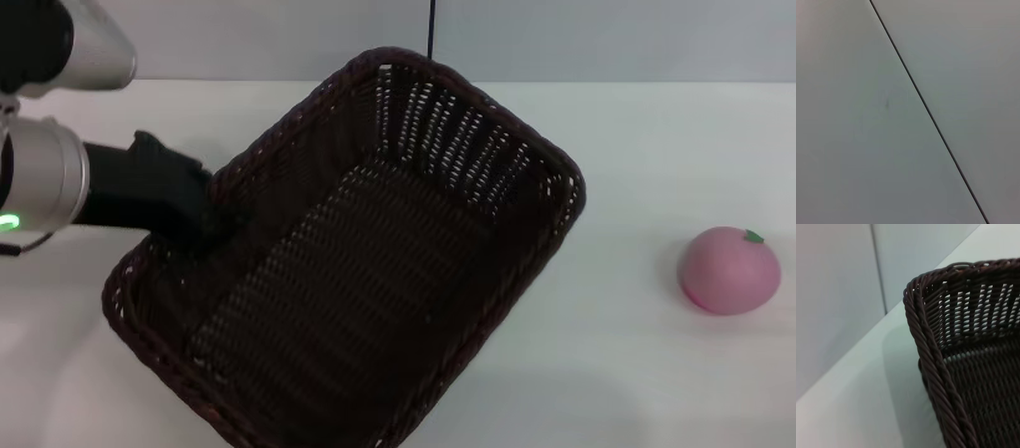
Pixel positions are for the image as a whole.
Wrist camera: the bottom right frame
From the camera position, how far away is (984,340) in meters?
0.414

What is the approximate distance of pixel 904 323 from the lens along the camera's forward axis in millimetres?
447

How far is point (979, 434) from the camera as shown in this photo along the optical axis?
0.336 meters

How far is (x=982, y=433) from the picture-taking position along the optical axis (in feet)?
1.105

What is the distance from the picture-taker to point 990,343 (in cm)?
41.4
